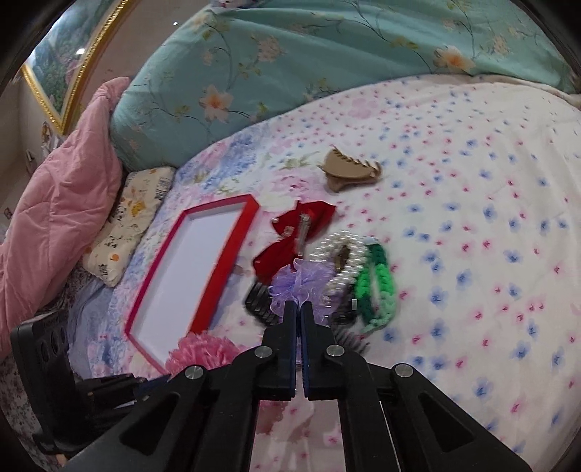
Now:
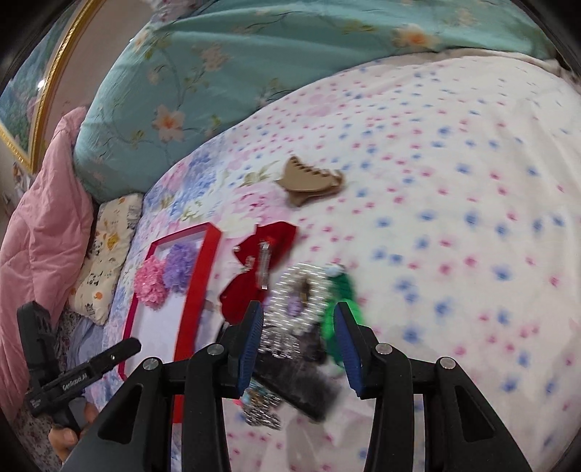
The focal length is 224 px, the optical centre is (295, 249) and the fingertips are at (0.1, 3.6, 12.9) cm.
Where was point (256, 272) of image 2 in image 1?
[295, 239]
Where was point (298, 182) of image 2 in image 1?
[339, 169]
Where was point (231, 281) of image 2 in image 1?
[266, 248]
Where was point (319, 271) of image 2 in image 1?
[358, 238]
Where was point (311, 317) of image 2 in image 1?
[347, 278]
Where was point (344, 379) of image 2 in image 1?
[371, 338]
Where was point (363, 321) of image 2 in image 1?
[394, 284]
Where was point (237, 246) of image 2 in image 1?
[276, 218]
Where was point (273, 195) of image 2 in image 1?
[313, 180]
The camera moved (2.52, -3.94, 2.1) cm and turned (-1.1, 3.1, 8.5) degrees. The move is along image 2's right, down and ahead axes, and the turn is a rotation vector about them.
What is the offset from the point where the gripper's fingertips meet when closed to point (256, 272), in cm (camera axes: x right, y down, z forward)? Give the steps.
Match in image 1: (295, 239)
Lens distortion: small
Without the rotation = (295, 239) rotated by (1.1, -3.1, -8.5) degrees = (281, 236)
Disparity in y = 236 - 272 = -36 px
Pixels from centre = 236 - 249 = -13 px
Depth = (focal length * move down - pixels from centre * move ahead) / disparity = (224 * (-3.94) - (-13) * 2.1) / (-36) = (-882.56 - (-27.3)) / (-36) = -855.26 / (-36) = 23.8 cm
Right of the camera = (x - centre x) * depth / focal length = (256 - 295) * 23.8 / 224 = -4.1 cm
Down from the camera = (y - centre y) * depth / focal length = (272 - 249) * 23.8 / 224 = 2.4 cm
From the fingertips = (right, down, depth) - fingertips = (-4.1, 2.4, 23.8) - (0.1, 3.6, 12.9) = (-4.2, -1.2, 10.9) cm
Between the fingers? no
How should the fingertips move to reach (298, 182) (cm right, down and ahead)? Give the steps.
Match in image 1: (339, 169)
Lens distortion: too large to triangulate
Depth by eye ≈ 27.1 cm
Right of the camera ≈ 0.4 cm
Down from the camera ≈ -8.4 cm
From the fingertips = (right, down, depth) - fingertips = (0.4, -8.4, 27.1) - (0.1, 3.6, 12.9) = (0.3, -12.0, 14.2) cm
Between the fingers? no
